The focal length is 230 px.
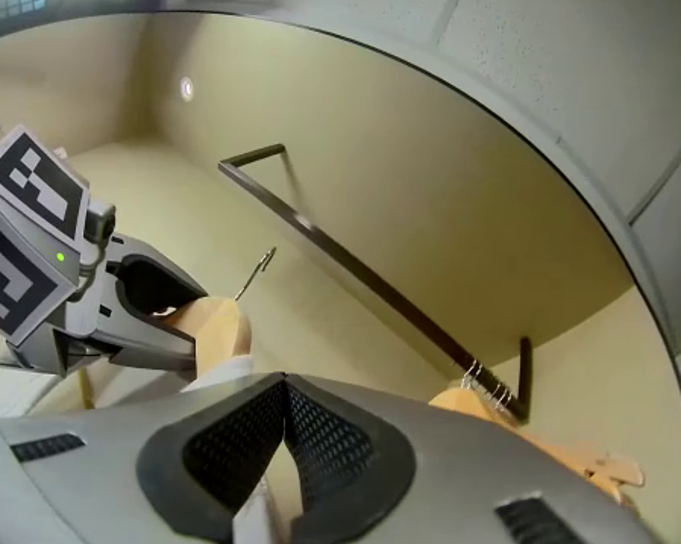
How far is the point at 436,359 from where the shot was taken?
67.6cm

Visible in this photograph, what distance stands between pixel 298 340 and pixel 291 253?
27.3 centimetres

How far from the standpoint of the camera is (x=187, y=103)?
0.583 m

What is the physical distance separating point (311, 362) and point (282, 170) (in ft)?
1.684

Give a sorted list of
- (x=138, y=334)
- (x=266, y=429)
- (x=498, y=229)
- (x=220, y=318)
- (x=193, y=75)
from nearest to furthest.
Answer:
(x=266, y=429)
(x=138, y=334)
(x=220, y=318)
(x=498, y=229)
(x=193, y=75)

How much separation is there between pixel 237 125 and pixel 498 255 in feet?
2.460

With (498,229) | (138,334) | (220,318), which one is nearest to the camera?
(138,334)

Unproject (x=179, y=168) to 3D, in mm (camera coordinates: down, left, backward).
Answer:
(-409, 619, -705)

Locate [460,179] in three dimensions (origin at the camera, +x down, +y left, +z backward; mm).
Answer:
(-168, -231, -406)

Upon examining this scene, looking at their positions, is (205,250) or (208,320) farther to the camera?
(205,250)

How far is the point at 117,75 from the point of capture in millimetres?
457

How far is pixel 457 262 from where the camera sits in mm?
500

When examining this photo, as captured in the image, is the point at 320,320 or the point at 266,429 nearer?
the point at 266,429

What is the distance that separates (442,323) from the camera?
60.1 cm

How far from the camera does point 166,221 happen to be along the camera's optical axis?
56.0 centimetres

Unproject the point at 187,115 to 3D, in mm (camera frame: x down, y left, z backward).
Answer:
(-588, 545, -618)

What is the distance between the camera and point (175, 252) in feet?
1.725

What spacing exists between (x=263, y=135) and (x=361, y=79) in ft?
1.022

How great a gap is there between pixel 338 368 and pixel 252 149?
65.8 cm

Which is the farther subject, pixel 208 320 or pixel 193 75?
pixel 193 75

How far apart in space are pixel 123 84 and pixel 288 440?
129.0cm

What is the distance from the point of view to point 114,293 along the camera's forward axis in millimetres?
107

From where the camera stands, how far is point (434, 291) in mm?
566
